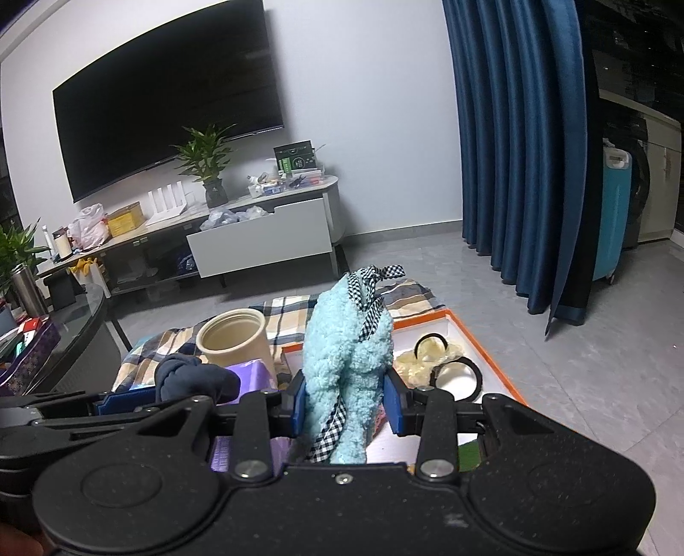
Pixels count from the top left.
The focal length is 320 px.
Prompt: Guess how far point (376, 198) is from the lens. Use metres.
Response: 1.67

Prompt: What's the camera depth reading for point (121, 306) (metres)?
Response: 1.61

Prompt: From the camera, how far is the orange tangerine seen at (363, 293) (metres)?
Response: No orange tangerine visible

Prompt: Does this frame include the dark cloth? Return a boolean.
Response: True

